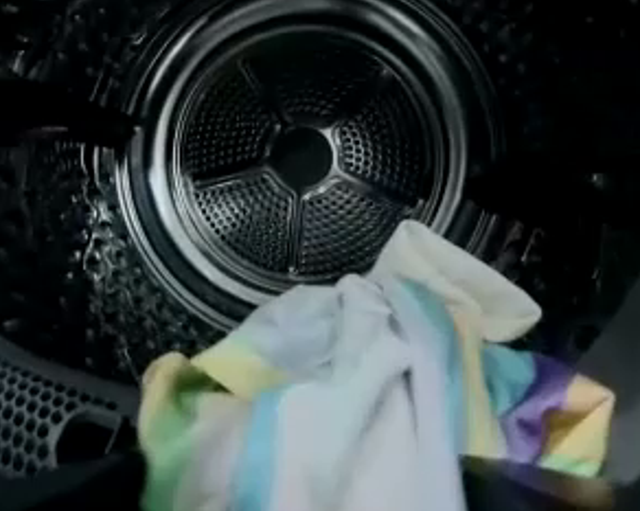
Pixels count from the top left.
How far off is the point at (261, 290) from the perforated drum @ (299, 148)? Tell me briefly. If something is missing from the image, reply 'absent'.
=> They're about 22.1 cm apart.
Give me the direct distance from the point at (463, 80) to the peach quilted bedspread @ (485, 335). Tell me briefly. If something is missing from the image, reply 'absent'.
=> absent
